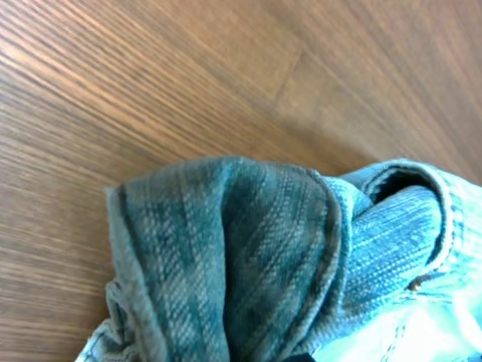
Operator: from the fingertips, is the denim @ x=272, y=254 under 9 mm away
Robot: No
